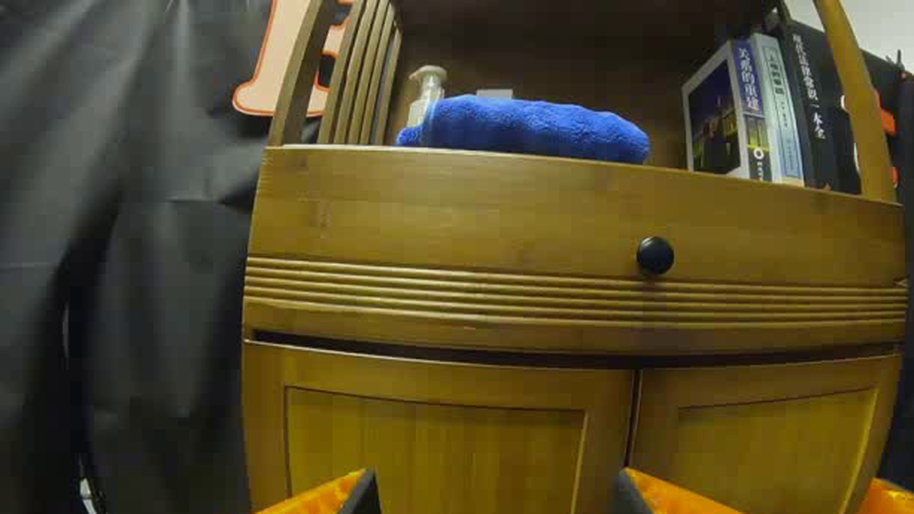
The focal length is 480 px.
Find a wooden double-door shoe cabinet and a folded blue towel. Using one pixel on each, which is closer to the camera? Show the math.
Wooden double-door shoe cabinet: at (574, 310), depth ≈ 29.2 cm
Folded blue towel: at (530, 127), depth ≈ 33.4 cm
Compare the depths: 29.2 < 33.4
Closer: wooden double-door shoe cabinet
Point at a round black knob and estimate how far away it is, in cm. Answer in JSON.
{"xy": [655, 257], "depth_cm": 28.7}
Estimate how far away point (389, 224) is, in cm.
29.5
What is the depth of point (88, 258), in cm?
46.5
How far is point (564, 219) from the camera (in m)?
0.299
